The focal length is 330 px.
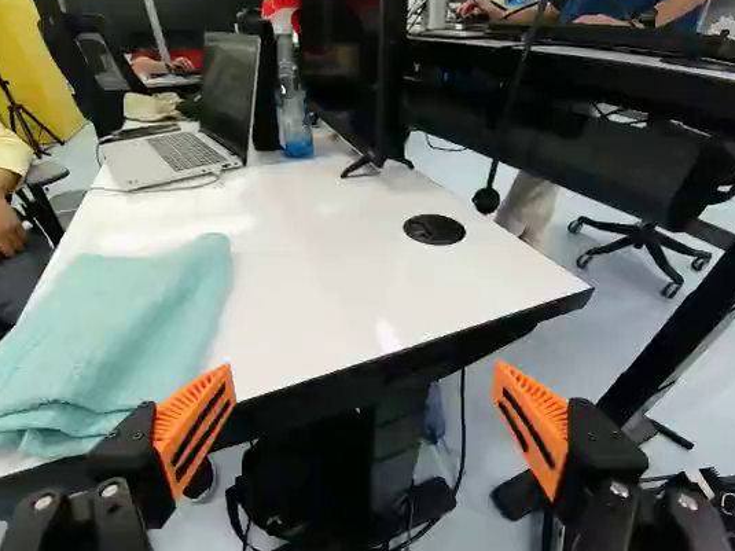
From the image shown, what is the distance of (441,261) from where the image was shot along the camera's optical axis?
1.368 ft

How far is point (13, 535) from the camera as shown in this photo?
0.266 feet

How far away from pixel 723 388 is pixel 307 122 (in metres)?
1.673

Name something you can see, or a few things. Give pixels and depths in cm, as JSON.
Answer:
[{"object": "white table", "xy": [319, 274], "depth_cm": 38.8}]

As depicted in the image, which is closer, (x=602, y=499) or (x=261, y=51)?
(x=602, y=499)

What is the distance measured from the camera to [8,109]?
326.8cm

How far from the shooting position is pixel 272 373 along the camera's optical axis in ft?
0.895

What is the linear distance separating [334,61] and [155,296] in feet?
1.834

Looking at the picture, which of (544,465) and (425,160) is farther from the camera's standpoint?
(425,160)

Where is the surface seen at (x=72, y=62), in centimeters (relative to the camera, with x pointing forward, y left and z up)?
(159.3, 144.1, 103.8)

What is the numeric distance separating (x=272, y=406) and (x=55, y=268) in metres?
0.337

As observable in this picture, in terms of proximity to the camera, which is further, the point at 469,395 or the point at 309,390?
the point at 469,395

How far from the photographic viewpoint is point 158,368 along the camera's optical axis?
25.7 cm

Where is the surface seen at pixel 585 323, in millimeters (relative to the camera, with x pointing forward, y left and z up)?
(1429, -948, -212)

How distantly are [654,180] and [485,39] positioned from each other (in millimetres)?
424

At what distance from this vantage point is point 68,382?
0.729 ft

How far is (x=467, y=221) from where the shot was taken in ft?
1.666

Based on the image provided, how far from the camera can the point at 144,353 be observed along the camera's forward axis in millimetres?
266
